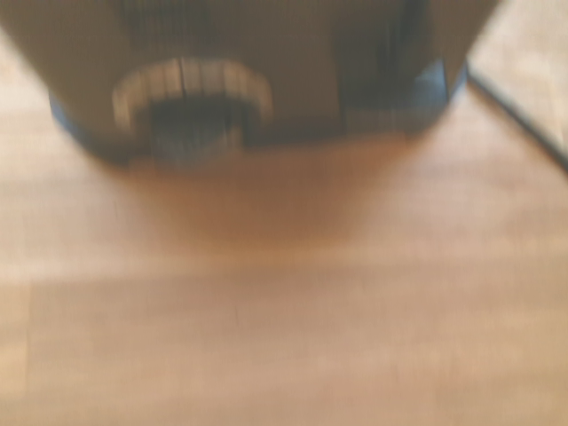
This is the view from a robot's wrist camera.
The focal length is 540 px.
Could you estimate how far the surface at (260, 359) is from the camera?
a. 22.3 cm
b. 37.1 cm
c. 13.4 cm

a

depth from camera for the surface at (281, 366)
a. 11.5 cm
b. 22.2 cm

b

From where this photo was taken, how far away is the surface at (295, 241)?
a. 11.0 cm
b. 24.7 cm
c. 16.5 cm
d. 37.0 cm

b

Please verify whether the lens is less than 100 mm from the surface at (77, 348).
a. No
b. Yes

a

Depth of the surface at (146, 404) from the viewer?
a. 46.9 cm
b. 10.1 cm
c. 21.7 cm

c

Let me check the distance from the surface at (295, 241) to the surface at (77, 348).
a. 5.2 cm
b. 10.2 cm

b

